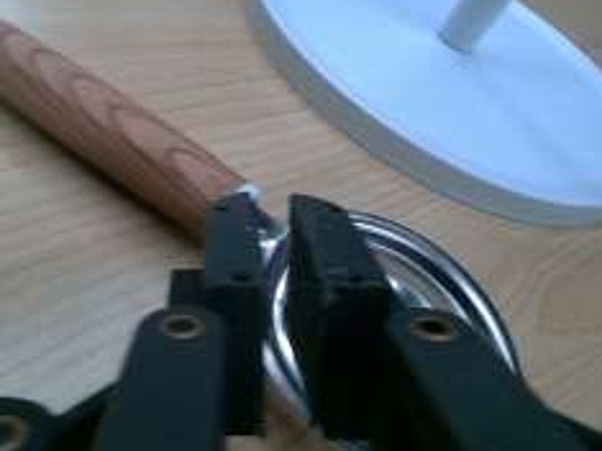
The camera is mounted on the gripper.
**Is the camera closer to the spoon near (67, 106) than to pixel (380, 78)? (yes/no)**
yes

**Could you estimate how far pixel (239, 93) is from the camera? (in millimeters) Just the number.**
202

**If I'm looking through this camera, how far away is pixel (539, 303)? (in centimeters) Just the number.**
19.9

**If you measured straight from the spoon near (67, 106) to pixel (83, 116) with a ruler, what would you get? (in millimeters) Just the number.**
5

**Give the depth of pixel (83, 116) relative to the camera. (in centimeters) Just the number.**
14.0

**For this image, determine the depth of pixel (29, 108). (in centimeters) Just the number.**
14.3

